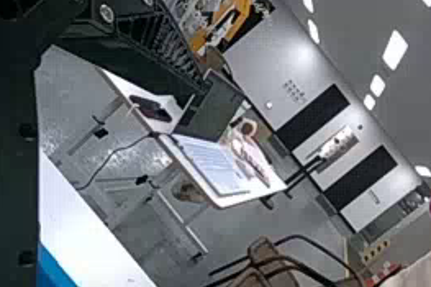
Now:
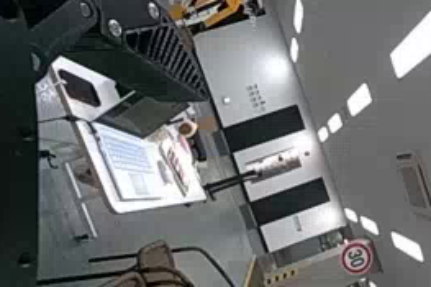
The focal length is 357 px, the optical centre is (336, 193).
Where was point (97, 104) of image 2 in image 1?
[169, 119]
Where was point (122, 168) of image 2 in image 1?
[209, 169]
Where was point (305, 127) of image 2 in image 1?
[349, 101]
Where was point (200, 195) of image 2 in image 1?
[281, 185]
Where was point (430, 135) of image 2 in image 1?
out of view
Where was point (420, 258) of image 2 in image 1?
out of view
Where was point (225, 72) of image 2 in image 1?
[259, 78]
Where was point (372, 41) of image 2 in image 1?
out of view
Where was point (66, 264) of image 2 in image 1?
[193, 282]
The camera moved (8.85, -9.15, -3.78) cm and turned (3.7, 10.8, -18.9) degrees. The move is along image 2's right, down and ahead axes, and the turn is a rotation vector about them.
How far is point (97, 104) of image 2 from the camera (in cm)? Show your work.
In image 1: (169, 119)
Lens distortion: small
With the camera's turn undone = (169, 119) rotated by (-3.7, -10.8, 18.9) degrees = (117, 70)
Shift in y = 70 - 104 = -34 px
Pixels from centre = 70 - 193 = -123 px
Depth = (focal length * move down - pixels from centre * move ahead) / shift = (357 * (-9.15) - (-123) * (-3.78)) / (-34) = (-3266.55 - 464.94) / (-34) = -3731.49 / (-34) = 109.7 cm
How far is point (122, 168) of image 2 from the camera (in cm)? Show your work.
In image 1: (209, 169)
Lens distortion: small
With the camera's turn undone = (209, 169) rotated by (-3.7, -10.8, 18.9) degrees = (142, 136)
Shift in y = 136 - 168 = -32 px
Pixels from centre = 136 - 193 = -57 px
Depth = (focal length * move down - pixels from centre * move ahead) / shift = (357 * (-9.15) - (-57) * (-3.78)) / (-32) = (-3266.55 - 215.46) / (-32) = -3482.01 / (-32) = 108.8 cm
